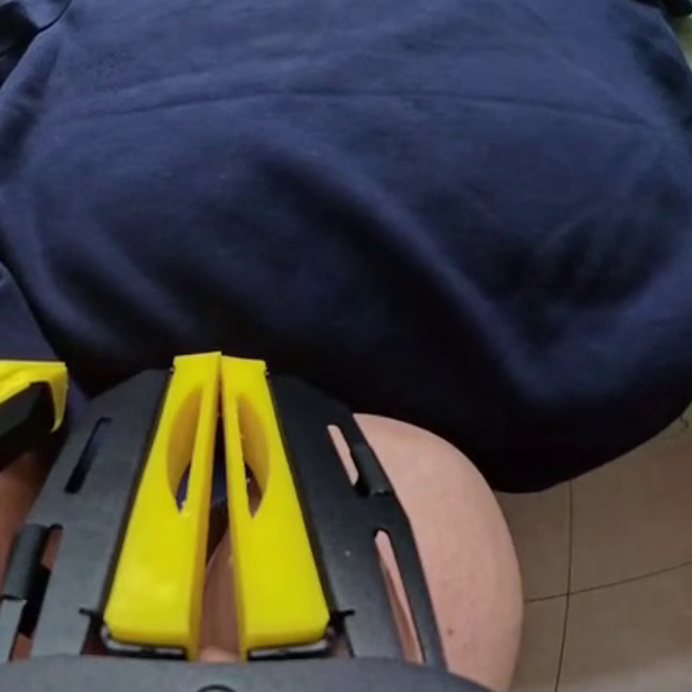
measured depth of point (28, 169): 7.6 inches
point (461, 88) / point (491, 86) distance: 0.7 inches
point (383, 147) camera range: 7.9 inches
point (491, 86) distance from viewpoint: 8.4 inches
distance camera to point (394, 406): 8.2 inches
